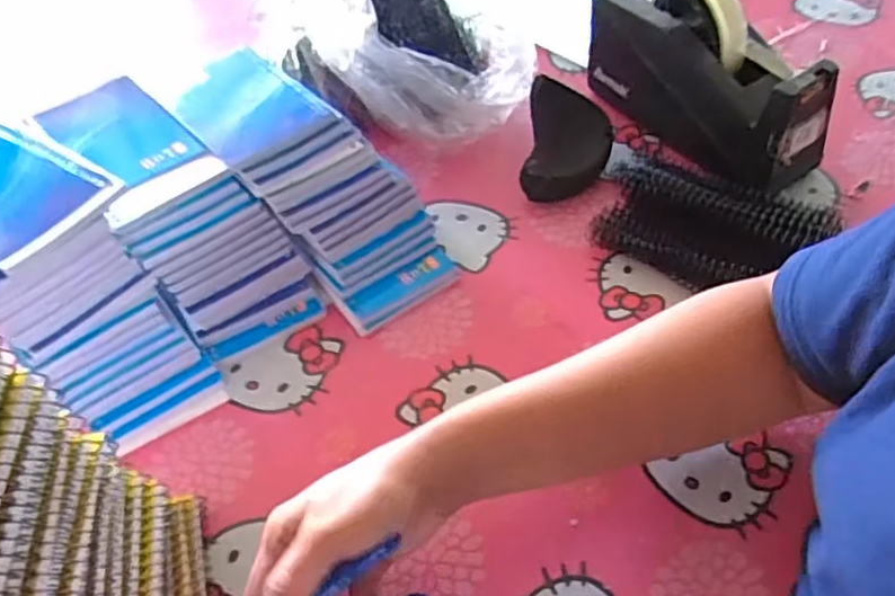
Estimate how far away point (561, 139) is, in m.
0.55
